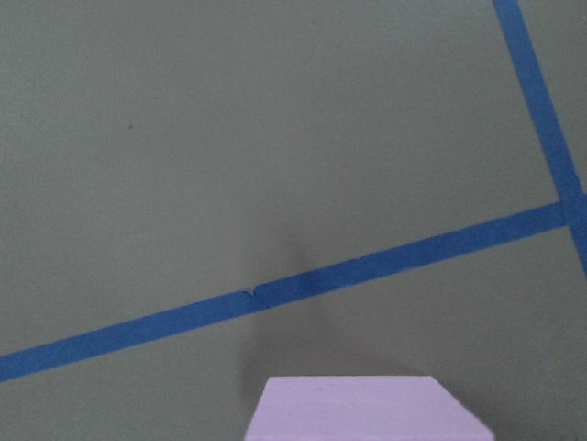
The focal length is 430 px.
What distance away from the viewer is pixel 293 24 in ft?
0.59

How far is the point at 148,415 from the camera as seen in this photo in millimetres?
170

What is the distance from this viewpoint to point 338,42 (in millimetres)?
180

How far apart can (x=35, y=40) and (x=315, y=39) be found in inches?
4.80

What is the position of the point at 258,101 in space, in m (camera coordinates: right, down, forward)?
(-0.015, -0.051, 0.179)

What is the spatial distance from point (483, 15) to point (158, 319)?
18.5cm

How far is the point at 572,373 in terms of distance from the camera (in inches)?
6.52

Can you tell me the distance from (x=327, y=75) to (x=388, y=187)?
5.4cm

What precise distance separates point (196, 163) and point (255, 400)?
0.323ft

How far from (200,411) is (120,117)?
0.12 m

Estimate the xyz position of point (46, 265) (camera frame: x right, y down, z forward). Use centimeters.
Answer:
(-10.2, 1.8, 17.6)

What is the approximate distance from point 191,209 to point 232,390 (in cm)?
7.4

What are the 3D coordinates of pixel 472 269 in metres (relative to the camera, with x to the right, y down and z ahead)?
(0.072, 0.019, 0.170)

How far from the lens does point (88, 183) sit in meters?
0.18

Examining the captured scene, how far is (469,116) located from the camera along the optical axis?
0.17 m

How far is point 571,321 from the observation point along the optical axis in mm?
167

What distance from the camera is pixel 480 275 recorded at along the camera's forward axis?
0.558ft

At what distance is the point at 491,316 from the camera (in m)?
0.17
